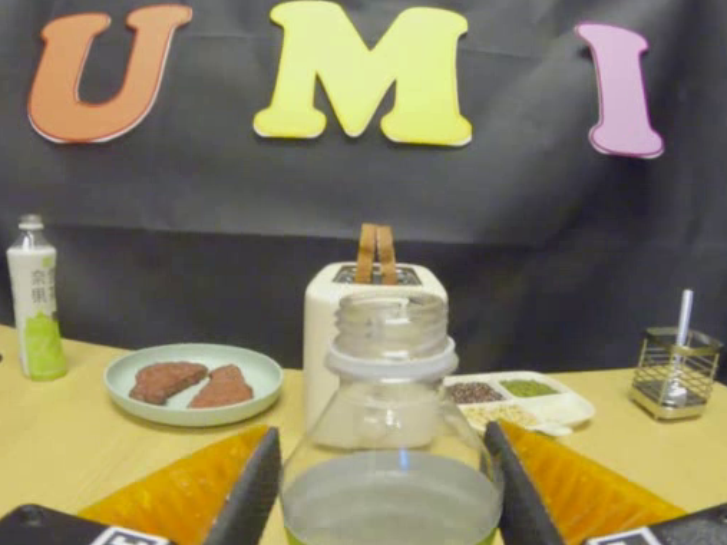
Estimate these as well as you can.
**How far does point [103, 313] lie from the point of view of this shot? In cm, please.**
Roughly 62.9 cm.

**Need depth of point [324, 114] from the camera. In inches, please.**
Approximately 25.0 in.

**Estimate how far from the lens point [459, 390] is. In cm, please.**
49.9 cm or so.

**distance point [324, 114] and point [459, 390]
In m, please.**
About 0.469 m apart.

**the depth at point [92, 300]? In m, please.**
It's about 0.627 m away.

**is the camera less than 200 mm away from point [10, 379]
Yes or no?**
No.

